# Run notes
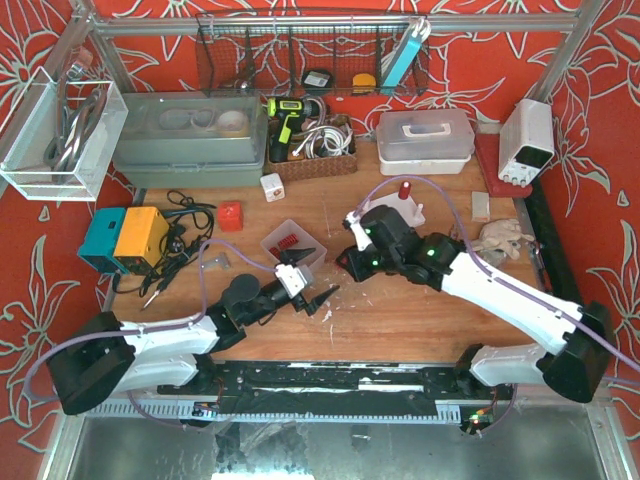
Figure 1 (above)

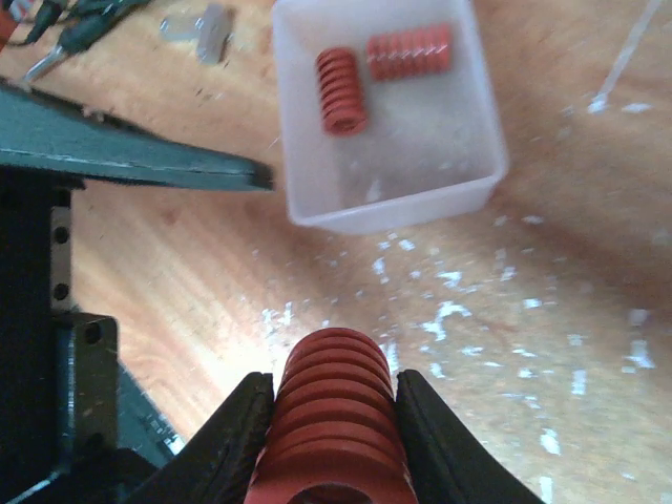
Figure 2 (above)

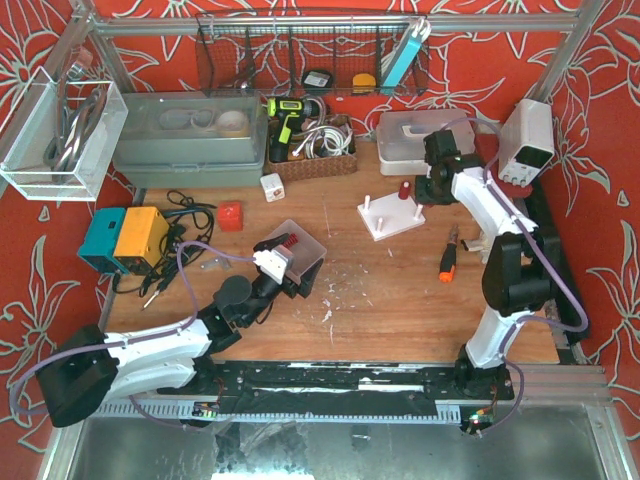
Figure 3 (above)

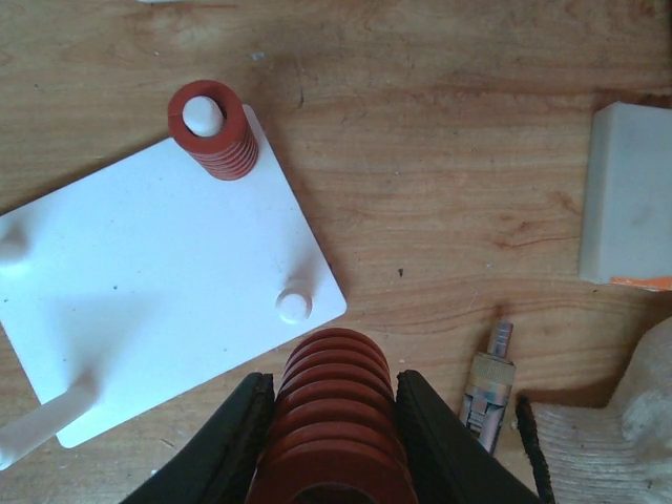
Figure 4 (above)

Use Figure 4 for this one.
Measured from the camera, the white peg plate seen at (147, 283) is 8.1 inches away.
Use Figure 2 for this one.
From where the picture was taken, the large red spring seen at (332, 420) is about 3.1 inches away.
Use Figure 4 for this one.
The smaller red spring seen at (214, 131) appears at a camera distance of 6.1 inches.
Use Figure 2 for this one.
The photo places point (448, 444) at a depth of 2.4 inches.
